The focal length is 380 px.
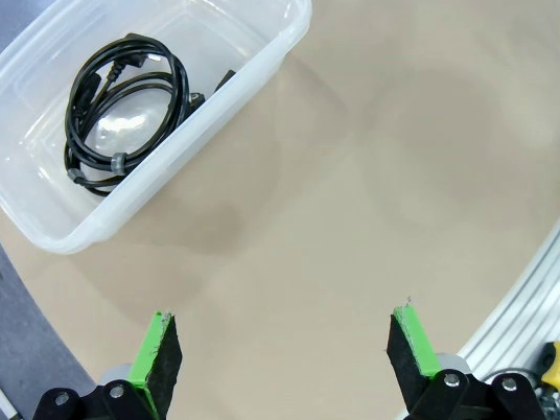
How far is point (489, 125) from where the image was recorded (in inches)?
17.57

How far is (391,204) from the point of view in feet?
1.35

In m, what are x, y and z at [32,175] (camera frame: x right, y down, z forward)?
(-0.269, -0.040, 0.352)

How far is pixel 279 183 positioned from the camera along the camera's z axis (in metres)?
0.40

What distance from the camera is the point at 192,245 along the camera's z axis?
0.38m

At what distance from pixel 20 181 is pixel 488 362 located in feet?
2.35

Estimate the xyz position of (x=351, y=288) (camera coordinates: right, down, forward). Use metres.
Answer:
(0.076, 0.084, 0.392)

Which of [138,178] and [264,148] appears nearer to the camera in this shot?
[138,178]

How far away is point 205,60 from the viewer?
410 millimetres

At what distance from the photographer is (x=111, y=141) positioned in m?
0.38

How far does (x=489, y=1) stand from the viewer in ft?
1.61

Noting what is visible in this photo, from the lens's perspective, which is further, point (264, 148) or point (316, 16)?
point (316, 16)

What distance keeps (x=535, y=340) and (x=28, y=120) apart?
33.60 inches

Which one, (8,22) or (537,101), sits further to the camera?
(8,22)

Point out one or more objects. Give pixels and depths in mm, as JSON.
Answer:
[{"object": "bin", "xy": [265, 67], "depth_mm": 319}]

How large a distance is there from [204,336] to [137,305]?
0.08 meters

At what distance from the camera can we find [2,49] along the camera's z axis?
4.343 feet

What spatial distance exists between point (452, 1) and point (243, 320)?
538 mm
